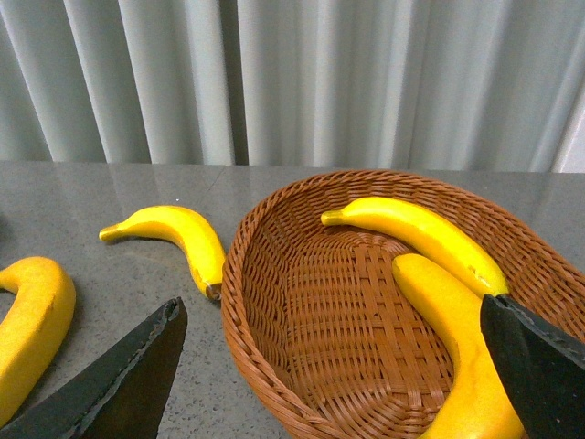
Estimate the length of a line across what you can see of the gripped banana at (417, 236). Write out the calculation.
Actual size ~ 16.5 cm
Edge pixels: (349, 204), (503, 276)
Size in pixels = sqrt((503 - 349)**2 + (276 - 204)**2) = 170 px
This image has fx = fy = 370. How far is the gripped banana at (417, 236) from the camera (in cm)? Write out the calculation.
Depth = focal length * actual size / size in pixels = 370 * 16.5 / 170 = 35.9 cm
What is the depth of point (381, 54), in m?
0.56
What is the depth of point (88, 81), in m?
0.58
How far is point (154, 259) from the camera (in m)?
0.39
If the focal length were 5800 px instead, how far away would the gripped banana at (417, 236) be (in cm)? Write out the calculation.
Depth = focal length * actual size / size in pixels = 5800 * 16.5 / 170 = 562.9 cm
